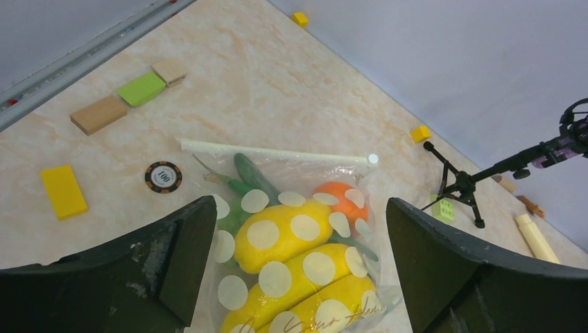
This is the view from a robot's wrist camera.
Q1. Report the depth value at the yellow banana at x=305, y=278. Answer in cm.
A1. 25.6 cm.

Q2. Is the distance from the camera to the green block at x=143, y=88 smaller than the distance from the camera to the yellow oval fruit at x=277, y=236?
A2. Nope.

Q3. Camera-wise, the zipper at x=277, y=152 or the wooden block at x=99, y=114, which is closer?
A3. The wooden block.

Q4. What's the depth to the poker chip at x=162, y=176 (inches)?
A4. 13.6 in.

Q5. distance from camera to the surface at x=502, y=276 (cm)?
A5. 6.3 cm.

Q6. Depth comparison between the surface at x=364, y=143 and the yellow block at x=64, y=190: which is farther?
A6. The surface at x=364, y=143.

